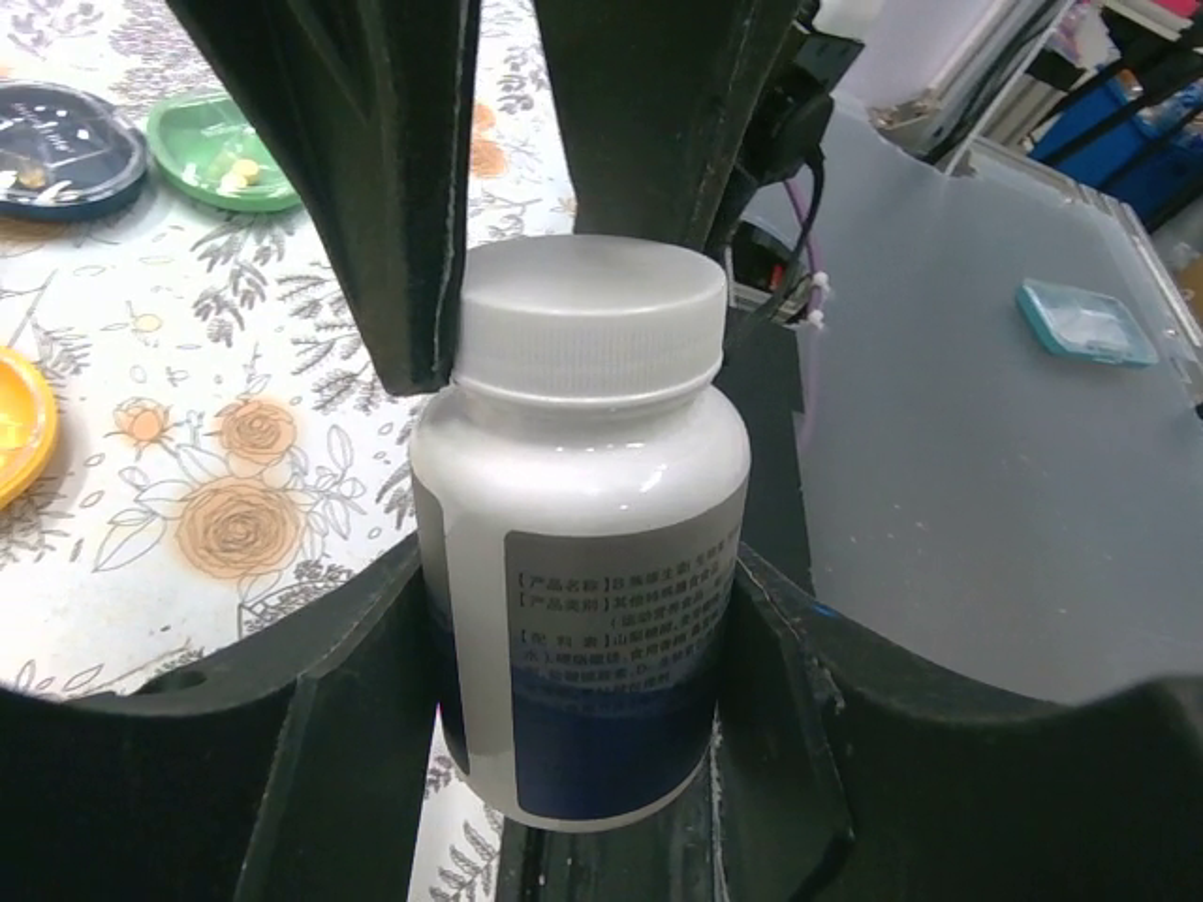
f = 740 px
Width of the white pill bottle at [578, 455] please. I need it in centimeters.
4.5 cm
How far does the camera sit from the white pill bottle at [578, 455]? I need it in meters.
0.091 m
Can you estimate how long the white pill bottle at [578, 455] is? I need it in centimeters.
9.1 cm
